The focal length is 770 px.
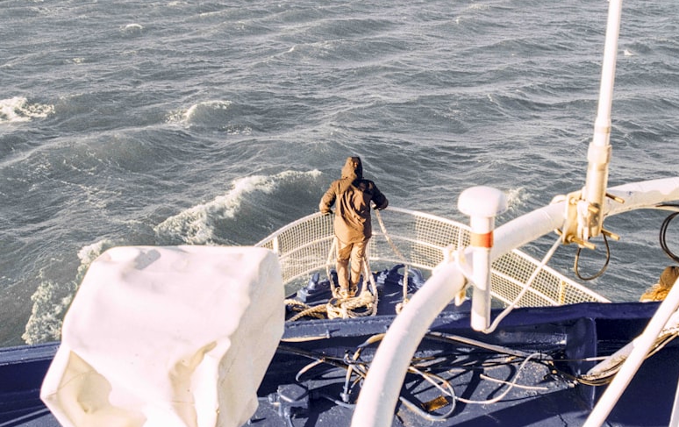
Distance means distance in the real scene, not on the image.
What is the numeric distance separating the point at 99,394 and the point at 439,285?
162 cm

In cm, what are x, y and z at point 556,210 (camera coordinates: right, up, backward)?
(104, 1, -369)

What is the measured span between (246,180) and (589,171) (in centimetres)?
2024

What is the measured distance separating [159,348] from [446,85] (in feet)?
96.7

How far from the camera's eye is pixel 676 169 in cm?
2349

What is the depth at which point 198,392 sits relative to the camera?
134 inches

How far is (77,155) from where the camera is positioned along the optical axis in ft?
83.4

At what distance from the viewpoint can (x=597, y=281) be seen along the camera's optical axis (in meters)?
18.7

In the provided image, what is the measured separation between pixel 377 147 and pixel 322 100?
18.2ft

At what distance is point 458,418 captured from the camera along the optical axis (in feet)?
19.4

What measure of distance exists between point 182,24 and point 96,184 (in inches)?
860

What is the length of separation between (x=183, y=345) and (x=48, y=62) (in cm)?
3554

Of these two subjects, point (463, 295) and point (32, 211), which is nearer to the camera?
point (463, 295)

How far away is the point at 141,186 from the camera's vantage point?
2366cm

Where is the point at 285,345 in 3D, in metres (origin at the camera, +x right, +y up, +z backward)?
(-0.42, -1.03, -6.03)

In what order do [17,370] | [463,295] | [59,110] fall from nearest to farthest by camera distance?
[463,295] < [17,370] < [59,110]

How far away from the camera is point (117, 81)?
3293cm

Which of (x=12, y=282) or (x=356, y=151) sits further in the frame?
(x=356, y=151)

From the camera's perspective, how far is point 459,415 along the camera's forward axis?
5.96 m

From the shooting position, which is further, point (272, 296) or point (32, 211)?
point (32, 211)

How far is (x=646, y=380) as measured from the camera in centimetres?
620

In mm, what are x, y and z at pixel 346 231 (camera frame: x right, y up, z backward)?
(79, -219, -9162)

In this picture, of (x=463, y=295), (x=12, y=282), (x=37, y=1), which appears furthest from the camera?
(x=37, y=1)
